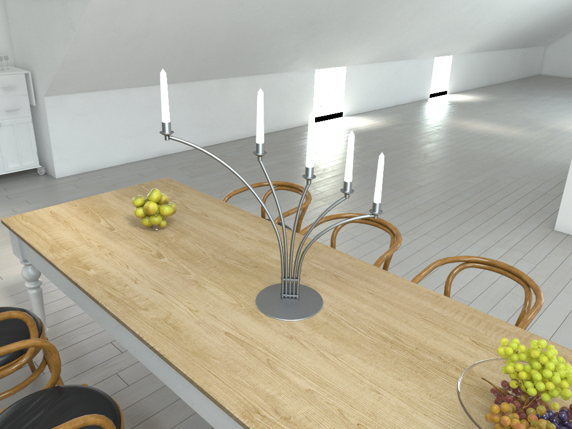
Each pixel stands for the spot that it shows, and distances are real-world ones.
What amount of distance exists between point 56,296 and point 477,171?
4.99 metres

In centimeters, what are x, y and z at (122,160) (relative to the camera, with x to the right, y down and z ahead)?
(-201, -48, 608)

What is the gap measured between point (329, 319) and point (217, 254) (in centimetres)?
68

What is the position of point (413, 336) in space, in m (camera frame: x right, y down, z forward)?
(0.45, 0.48, 1.75)

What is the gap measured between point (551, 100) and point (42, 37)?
10857mm

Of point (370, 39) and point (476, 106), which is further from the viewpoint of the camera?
point (476, 106)

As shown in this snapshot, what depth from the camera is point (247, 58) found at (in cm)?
657

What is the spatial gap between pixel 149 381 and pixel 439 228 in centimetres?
298

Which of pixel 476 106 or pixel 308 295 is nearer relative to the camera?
pixel 308 295

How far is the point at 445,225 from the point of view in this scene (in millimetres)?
4627

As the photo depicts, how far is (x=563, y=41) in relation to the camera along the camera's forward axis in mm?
15558

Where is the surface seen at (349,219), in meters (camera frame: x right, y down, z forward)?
(0.23, 0.07, 1.79)

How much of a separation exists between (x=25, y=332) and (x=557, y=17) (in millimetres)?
13957

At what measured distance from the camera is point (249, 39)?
6.03 meters

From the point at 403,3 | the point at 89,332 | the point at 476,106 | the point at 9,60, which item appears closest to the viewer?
the point at 89,332

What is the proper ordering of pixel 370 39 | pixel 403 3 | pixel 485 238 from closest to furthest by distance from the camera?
pixel 485 238 < pixel 403 3 < pixel 370 39

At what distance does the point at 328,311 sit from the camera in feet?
6.16

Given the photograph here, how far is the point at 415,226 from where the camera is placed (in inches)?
181

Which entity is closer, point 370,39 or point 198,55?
point 198,55

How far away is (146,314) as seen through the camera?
1826 millimetres

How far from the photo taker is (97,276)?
2.07 metres

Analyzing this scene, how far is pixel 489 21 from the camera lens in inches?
394

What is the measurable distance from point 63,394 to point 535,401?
1607 mm
